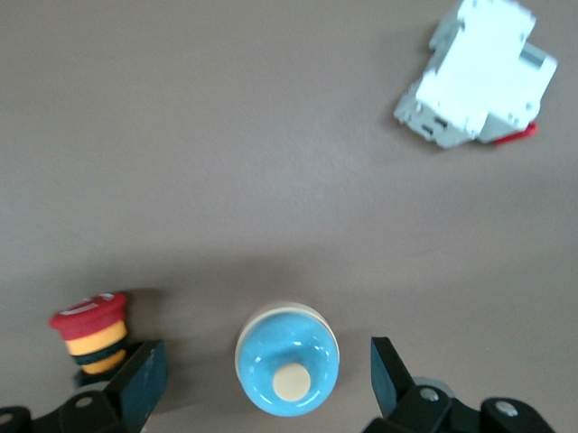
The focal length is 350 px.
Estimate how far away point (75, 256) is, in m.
0.21
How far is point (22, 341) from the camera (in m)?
0.21
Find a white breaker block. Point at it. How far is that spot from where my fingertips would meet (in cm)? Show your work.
Where the fingertips would meet: at (267, 345), depth ≈ 16.4 cm
White breaker block: at (482, 85), depth ≈ 19.5 cm
Forward = object depth - fingertip depth = 19.5 - 16.4 = 3.1 cm
Right of the fingertips ≈ 11.9 cm
Down from the fingertips ≈ -13.4 cm
Distance = √(forward² + right² + down²) = √(3.1² + 11.9² + (-13.4)²) = 18.2 cm
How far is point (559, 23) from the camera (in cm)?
23.4
